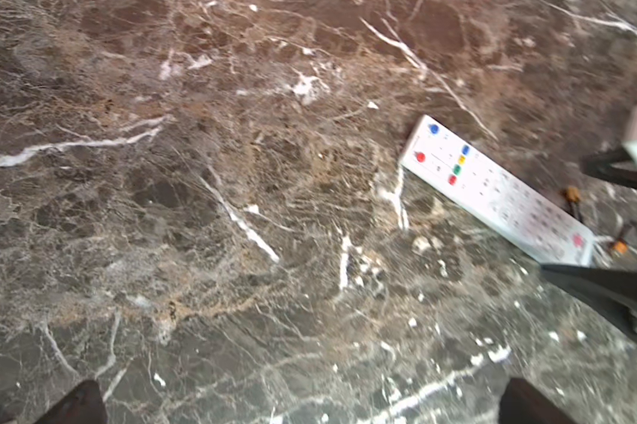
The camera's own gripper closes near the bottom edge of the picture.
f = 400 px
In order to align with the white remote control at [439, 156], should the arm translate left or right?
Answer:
I'm going with right.
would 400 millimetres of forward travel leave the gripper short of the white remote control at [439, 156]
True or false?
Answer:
False
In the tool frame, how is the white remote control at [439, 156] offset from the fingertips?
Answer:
It's 127 millimetres right, 59 millimetres down and 255 millimetres forward in the gripper's frame.
